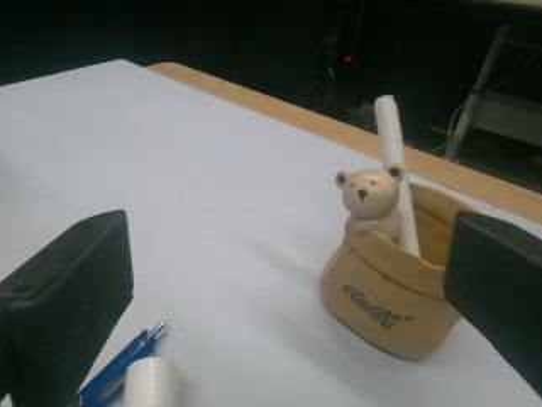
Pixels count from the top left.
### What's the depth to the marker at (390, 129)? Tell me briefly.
Depth: 0.209 m.

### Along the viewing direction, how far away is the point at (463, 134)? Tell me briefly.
Roughly 1.549 m from the viewpoint.

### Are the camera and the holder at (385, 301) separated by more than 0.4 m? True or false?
False.

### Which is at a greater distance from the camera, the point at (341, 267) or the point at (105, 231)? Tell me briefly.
The point at (341, 267), by depth.

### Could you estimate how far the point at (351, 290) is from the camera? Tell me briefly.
About 0.210 m.

